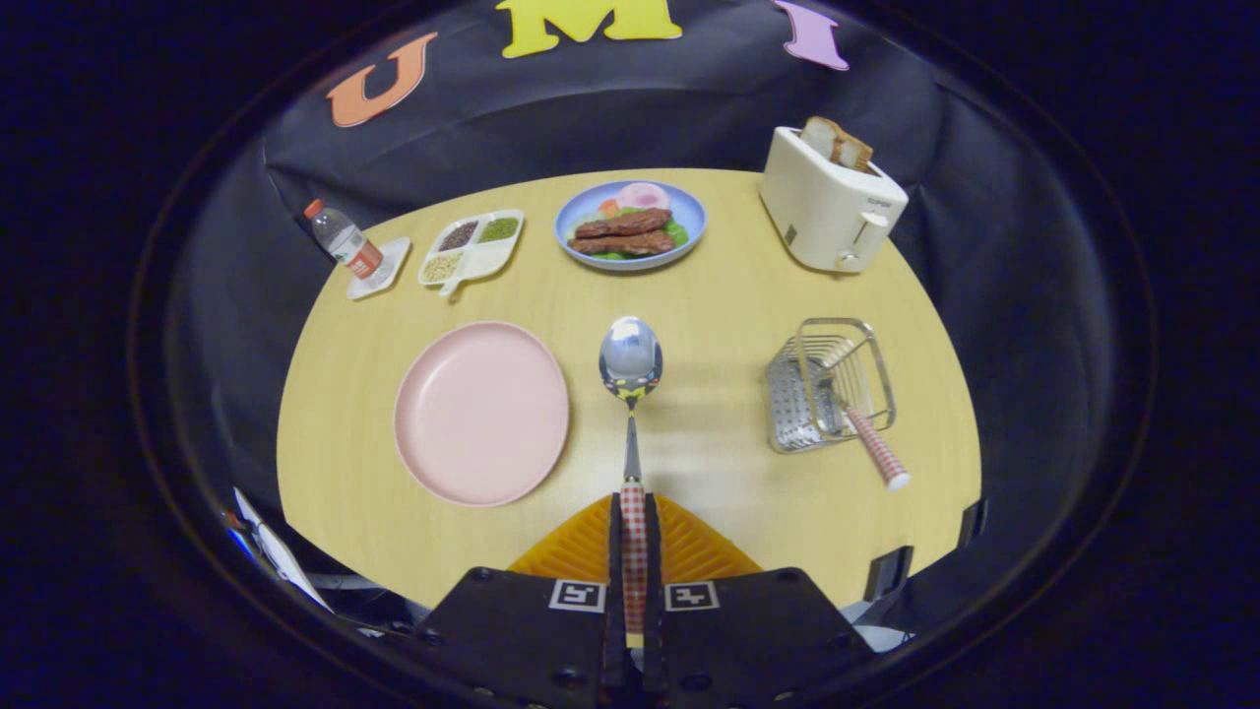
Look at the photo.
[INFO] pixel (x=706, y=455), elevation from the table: 0.000 meters
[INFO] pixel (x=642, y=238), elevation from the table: 0.035 meters
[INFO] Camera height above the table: 0.298 meters
